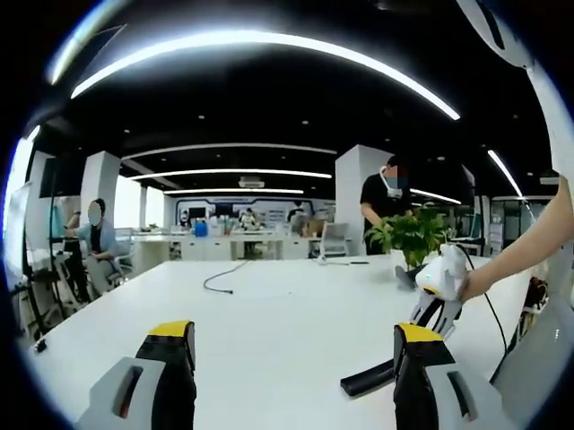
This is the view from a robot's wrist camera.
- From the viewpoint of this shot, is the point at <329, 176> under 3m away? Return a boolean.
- False
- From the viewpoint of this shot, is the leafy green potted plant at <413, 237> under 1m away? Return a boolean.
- True
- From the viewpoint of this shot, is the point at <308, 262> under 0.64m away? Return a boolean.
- False
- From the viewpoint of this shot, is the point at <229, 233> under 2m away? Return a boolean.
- False
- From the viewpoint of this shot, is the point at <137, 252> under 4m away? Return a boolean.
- True
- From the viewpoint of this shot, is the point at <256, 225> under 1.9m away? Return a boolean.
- False
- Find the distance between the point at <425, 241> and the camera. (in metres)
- ~0.62m
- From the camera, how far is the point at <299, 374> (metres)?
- ~0.25m
